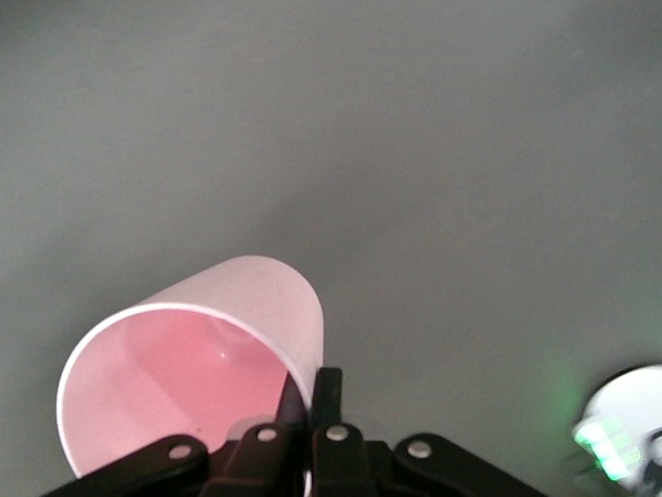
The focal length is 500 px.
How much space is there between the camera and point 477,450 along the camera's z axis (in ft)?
2.43

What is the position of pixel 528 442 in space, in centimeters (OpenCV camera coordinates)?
(28.9, 28.3, 73.3)

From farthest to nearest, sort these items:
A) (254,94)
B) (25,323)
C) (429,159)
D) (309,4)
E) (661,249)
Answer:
(25,323) > (661,249) > (429,159) > (254,94) > (309,4)

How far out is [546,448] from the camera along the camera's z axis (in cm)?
74.0

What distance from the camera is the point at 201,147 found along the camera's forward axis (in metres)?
0.52

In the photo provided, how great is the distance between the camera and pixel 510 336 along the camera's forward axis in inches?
25.16

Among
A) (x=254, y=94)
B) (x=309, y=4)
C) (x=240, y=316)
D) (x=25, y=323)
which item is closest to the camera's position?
(x=240, y=316)

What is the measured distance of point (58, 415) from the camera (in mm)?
164

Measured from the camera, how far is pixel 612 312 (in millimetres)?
621

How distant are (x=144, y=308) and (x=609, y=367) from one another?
681mm

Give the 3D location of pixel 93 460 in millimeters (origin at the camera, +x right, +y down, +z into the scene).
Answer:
(-81, 72, 173)

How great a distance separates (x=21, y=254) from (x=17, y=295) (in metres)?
0.06

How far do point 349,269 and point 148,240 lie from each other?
234mm

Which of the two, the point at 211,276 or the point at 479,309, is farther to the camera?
the point at 479,309

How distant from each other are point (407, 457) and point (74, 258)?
0.57 metres

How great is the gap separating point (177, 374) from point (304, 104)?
0.34 metres

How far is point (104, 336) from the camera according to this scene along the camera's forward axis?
0.18m

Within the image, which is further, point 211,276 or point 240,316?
point 211,276

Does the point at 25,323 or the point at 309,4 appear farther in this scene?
the point at 25,323

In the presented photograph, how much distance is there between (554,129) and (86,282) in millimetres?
557

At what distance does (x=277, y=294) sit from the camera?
18.1 cm

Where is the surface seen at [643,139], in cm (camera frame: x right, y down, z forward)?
(33.0, -11.5, 51.4)

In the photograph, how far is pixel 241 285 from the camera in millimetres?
178
